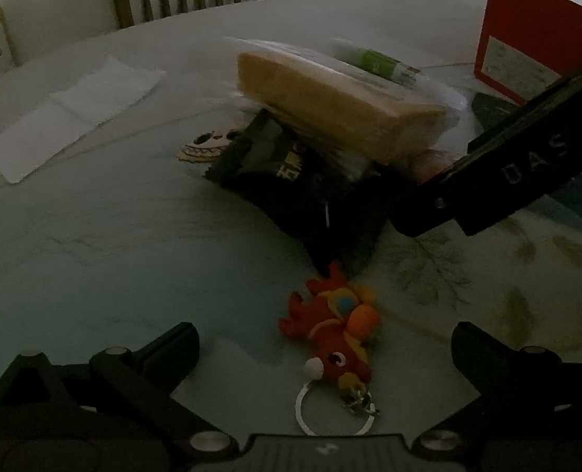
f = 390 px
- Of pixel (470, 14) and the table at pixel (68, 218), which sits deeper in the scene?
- pixel (470, 14)
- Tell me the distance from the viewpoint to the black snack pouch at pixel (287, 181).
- 6.2 inches
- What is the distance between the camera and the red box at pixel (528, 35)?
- 9.5 inches
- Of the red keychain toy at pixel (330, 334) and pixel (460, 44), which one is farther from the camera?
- pixel (460, 44)
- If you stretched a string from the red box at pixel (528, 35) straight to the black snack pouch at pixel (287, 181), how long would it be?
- 9.8 inches
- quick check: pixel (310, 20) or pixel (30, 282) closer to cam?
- pixel (30, 282)
